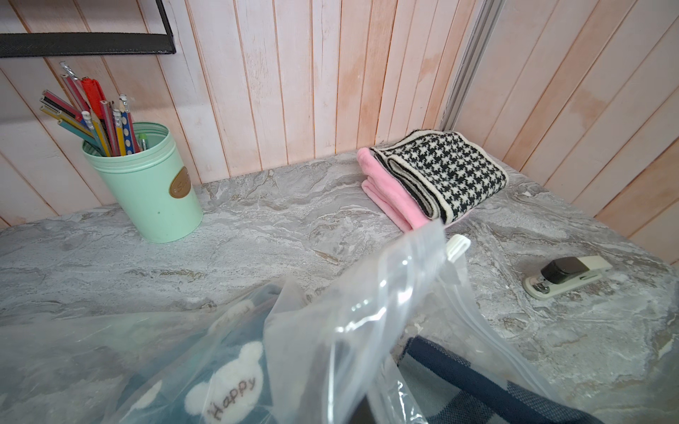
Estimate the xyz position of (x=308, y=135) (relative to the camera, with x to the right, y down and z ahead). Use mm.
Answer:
(-62, -186, 581)

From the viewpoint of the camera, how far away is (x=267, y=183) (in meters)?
0.522

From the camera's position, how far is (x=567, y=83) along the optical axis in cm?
52.0

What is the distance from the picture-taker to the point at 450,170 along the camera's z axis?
46.8 centimetres

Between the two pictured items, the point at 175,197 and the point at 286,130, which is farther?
the point at 286,130

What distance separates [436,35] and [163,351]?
0.791m

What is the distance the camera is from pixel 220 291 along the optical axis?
0.346m

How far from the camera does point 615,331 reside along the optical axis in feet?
1.130

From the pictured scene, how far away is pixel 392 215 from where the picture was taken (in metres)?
0.467

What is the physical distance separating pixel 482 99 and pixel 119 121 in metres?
0.818

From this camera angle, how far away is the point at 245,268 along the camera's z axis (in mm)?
375

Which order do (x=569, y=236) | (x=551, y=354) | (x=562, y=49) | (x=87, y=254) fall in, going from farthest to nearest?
1. (x=562, y=49)
2. (x=569, y=236)
3. (x=87, y=254)
4. (x=551, y=354)

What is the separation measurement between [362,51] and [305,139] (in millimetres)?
220

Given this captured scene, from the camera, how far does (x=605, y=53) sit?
0.464 meters

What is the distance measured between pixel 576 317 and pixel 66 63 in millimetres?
824

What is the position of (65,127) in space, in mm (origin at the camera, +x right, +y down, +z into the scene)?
(-316, -100, 280)

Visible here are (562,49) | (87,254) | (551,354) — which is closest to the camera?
(551,354)

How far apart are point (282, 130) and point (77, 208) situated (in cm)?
41.1

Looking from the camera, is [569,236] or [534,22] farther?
[534,22]

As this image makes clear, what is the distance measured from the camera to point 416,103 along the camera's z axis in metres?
0.683

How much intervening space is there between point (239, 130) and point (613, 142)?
0.764m

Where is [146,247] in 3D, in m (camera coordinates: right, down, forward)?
(-0.308, 0.048, 0.392)

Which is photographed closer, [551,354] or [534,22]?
[551,354]
